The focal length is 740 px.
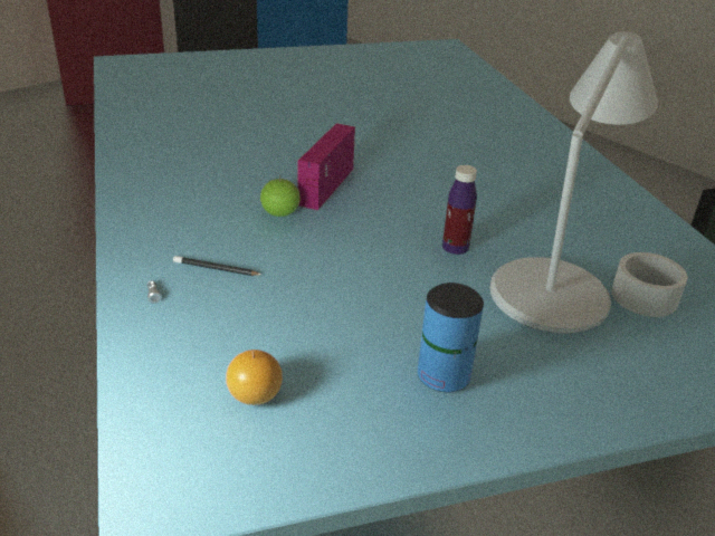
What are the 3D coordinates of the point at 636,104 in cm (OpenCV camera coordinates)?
(36.3, -21.3, 96.7)

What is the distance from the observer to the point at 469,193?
1097mm

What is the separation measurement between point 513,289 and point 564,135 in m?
0.619

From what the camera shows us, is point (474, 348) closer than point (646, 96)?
Yes

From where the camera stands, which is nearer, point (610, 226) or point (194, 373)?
point (194, 373)

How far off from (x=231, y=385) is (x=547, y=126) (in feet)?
3.339

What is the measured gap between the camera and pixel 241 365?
0.838 m

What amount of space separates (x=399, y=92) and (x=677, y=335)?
920 millimetres

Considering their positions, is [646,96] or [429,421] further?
[646,96]

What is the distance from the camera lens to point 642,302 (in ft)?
3.391

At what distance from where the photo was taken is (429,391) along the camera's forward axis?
0.898 m

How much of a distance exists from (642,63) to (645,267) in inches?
12.00

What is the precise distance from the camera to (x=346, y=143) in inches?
51.27

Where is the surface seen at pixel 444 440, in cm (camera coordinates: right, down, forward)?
(9.7, 19.4, 83.4)

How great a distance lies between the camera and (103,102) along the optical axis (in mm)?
1581

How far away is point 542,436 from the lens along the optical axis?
84.6 cm

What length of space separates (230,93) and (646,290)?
1019 mm

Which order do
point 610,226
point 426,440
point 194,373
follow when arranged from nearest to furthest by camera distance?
point 426,440 → point 194,373 → point 610,226

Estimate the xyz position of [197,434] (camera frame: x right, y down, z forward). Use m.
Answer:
(-0.178, 0.185, 0.825)

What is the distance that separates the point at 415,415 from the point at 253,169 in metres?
0.659

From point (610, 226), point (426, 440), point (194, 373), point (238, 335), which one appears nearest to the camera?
point (426, 440)

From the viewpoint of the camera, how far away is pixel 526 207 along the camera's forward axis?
1.286 metres

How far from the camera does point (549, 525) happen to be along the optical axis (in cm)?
185.7
